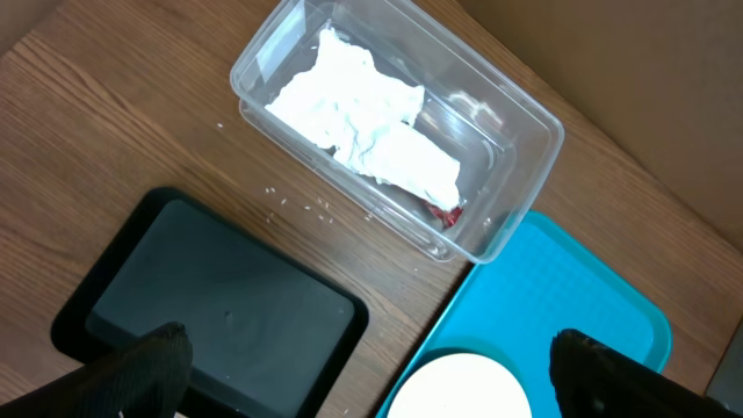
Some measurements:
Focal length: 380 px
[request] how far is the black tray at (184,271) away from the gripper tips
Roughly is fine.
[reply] From the fingertips, the distance to the black tray comes to 38 centimetres.
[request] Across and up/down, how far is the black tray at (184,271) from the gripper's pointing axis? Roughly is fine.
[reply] The alignment correction needed for the black tray at (184,271) in gripper coordinates is 21 centimetres to the left and 17 centimetres down.
